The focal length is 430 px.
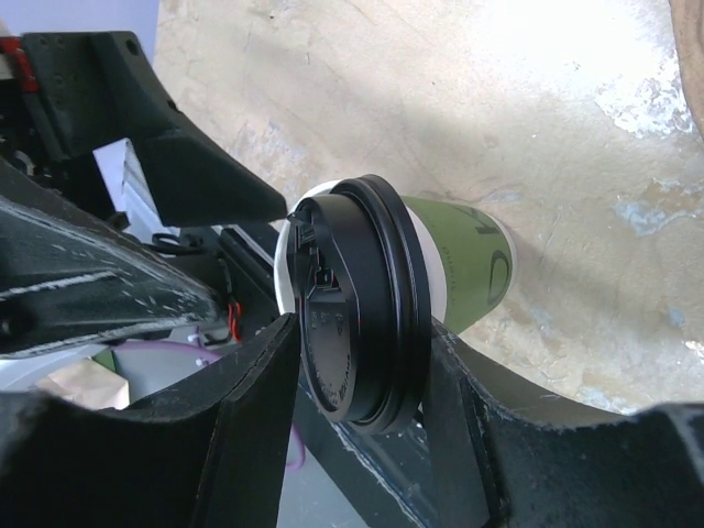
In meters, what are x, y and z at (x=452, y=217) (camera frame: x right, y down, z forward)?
(0.041, -0.024, 0.192)

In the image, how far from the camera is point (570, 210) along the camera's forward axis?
21.6 centimetres

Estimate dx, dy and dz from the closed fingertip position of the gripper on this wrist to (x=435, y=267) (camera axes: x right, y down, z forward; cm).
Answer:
(2.7, -1.9, 0.2)

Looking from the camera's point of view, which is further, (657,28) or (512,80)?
(512,80)

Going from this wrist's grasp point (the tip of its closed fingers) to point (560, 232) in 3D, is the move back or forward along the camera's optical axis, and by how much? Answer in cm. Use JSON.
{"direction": "forward", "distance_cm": 7.2}

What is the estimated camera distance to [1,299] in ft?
0.485

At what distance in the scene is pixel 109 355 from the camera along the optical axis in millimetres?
726

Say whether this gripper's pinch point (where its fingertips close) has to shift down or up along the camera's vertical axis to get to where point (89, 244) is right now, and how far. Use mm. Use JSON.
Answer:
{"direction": "up", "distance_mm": 26}

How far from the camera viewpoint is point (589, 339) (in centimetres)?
21.8

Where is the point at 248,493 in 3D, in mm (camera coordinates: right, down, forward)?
(-22, 42, 82)

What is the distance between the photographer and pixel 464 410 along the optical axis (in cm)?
8.0

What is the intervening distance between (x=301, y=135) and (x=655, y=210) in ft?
0.828

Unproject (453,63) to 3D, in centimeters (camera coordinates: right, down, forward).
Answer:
(5.4, -12.1, 25.0)

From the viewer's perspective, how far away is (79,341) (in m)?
0.151

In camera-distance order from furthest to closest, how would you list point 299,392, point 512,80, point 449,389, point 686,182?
point 299,392 → point 512,80 → point 686,182 → point 449,389

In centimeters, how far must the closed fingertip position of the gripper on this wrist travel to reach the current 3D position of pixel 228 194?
12.0

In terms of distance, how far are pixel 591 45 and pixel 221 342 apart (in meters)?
0.408

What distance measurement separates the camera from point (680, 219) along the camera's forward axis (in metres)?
0.186

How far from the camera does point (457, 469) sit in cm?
8.6

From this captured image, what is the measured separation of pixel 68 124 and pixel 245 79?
0.761 feet

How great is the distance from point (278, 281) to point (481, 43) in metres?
0.171

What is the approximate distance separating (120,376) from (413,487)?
57.0cm

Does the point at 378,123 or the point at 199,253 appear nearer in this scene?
the point at 378,123

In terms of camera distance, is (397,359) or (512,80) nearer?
(397,359)

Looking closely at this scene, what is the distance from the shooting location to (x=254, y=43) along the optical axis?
0.378 m

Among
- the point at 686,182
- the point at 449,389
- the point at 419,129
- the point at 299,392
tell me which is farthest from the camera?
the point at 299,392

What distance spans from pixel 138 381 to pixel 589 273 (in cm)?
66.3
